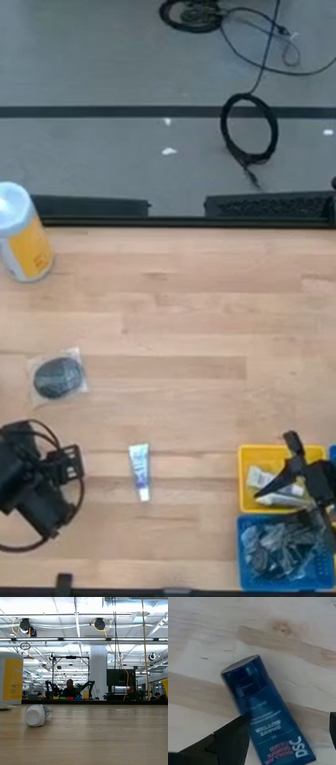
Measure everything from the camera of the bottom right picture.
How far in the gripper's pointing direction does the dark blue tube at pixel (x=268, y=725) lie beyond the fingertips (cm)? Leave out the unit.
0.6
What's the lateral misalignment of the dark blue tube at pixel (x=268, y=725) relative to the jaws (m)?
left by 0.014
